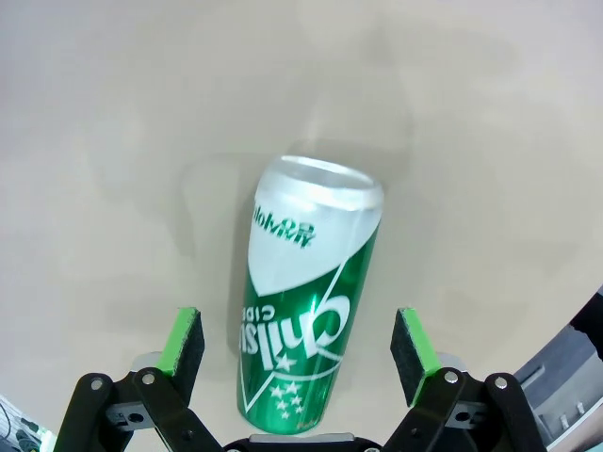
I'd like to know which is nearer the camera: the point at x=118, y=115 or the point at x=404, y=407.
The point at x=118, y=115
Report the depth value at the point at x=519, y=318.
0.219 metres
camera to the point at x=369, y=132 longer than camera to the point at x=411, y=270? (yes/no)
No
What depth would a depth sensor at the camera report for the point at x=373, y=336?
0.203 metres
Calculate the distance from the point at x=307, y=250 to the point at x=118, y=115.
0.108 metres
